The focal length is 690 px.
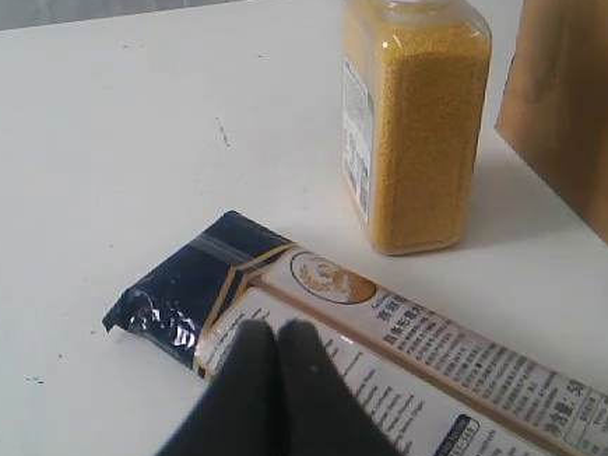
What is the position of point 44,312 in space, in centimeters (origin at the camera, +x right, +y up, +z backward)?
(-13.5, -4.4, -35.6)

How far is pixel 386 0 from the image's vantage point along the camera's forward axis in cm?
31.3

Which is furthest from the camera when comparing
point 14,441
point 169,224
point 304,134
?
point 304,134

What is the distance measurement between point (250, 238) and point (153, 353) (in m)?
0.074

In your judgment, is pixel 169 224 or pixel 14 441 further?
pixel 169 224

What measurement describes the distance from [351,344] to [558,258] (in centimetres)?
14.6

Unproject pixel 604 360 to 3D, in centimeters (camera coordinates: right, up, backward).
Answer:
(13.5, -5.9, -32.6)

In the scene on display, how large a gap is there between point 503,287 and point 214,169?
196mm

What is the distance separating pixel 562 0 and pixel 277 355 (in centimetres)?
32.4

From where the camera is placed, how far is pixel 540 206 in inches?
16.33

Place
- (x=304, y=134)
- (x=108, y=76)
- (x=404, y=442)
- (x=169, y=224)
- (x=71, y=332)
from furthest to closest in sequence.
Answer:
1. (x=108, y=76)
2. (x=304, y=134)
3. (x=169, y=224)
4. (x=71, y=332)
5. (x=404, y=442)

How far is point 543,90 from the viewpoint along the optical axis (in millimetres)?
405

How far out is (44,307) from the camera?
1.177ft

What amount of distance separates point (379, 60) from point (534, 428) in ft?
0.534

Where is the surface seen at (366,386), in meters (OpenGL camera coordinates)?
(0.025, -0.063, -0.280)

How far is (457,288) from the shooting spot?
362mm

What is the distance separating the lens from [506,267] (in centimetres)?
37.4

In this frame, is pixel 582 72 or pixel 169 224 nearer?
pixel 582 72

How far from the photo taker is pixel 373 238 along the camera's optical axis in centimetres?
37.5

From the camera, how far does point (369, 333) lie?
0.303 metres

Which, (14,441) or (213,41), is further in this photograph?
(213,41)

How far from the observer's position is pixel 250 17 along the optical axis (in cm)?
65.4

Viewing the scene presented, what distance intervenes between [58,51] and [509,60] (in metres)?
0.393
